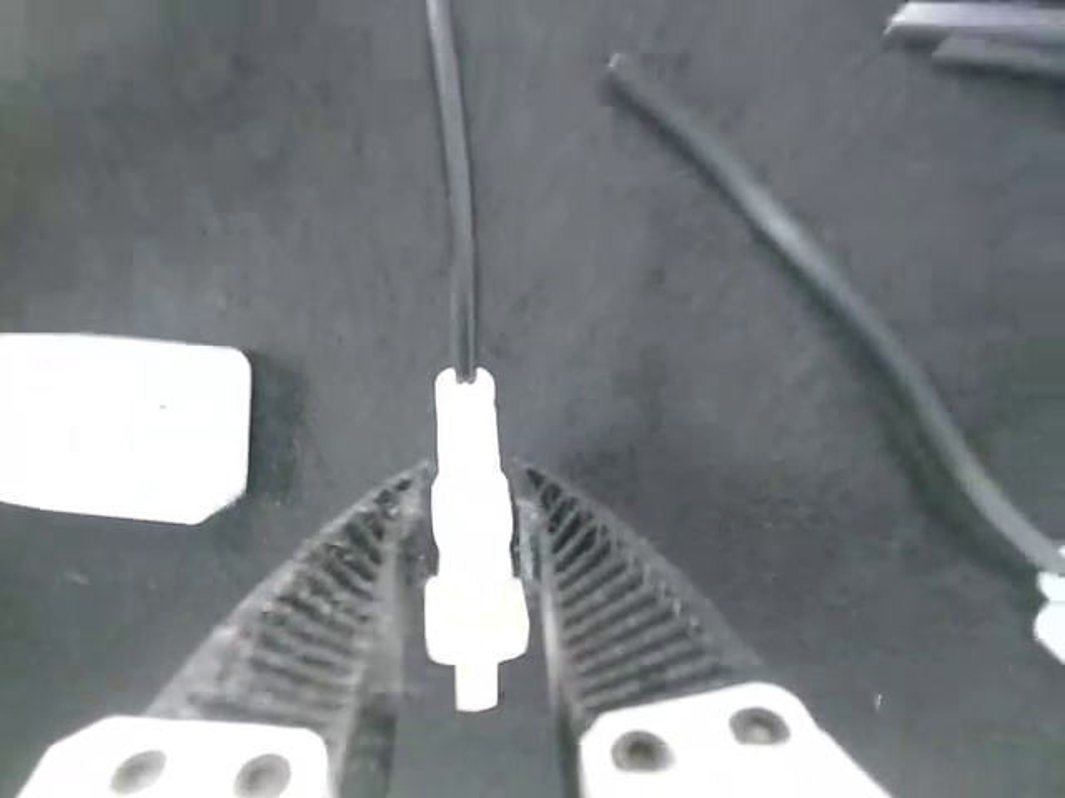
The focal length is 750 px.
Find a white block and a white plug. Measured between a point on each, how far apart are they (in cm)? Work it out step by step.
White block: at (117, 426), depth ~ 14.1 cm
White plug: at (468, 424), depth ~ 12.3 cm
Offset across the image ~ 6.6 cm
Depth offset = 14.1 - 12.3 = 1.8 cm
Total distance = sqrt(offset across the image**2 + depth offset**2) = sqrt(6.6**2 + 1.8**2) = 6.8 cm
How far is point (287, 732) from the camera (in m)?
0.075
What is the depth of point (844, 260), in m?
0.151
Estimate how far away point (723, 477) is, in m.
0.156
